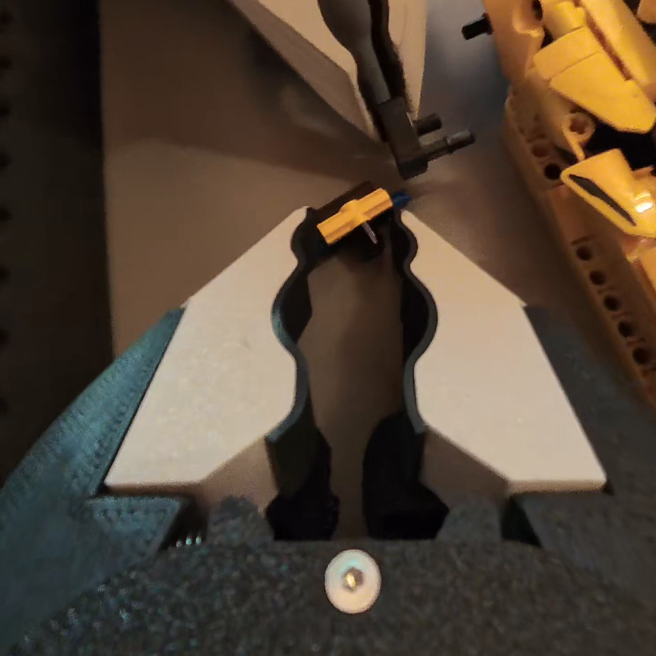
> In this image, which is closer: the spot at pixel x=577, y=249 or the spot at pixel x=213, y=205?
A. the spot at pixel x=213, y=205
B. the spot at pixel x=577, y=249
B
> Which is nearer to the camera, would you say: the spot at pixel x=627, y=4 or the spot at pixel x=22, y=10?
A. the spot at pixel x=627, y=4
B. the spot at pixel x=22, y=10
A
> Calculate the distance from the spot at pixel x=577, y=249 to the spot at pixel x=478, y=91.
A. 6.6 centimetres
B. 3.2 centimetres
A
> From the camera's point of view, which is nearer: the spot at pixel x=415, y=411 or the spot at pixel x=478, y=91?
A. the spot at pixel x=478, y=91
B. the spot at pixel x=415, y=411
B
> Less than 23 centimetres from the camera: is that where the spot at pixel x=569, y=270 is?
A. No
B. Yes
B
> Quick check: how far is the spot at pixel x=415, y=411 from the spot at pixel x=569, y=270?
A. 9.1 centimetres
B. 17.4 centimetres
A
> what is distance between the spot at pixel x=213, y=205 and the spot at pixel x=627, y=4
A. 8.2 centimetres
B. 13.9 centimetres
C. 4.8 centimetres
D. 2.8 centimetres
B
